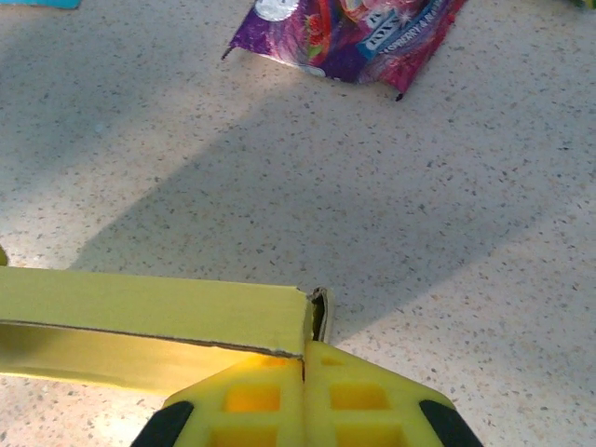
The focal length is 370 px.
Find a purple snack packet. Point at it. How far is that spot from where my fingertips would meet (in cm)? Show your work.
Where the fingertips would meet: pixel (304, 362), depth ≈ 9.3 cm
Purple snack packet: pixel (348, 41), depth ≈ 25.2 cm
Ahead = object depth − fingertip depth = 25.2 − 9.3 = 15.9 cm
Right of the fingertips ≈ 3.3 cm
Down from the fingertips ≈ -16.4 cm
Total distance = √(ahead² + right² + down²) = √(15.9² + 3.3² + (-16.4)²) = 23.1 cm
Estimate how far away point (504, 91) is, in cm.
25.4
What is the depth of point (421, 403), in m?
0.062
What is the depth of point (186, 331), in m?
0.088
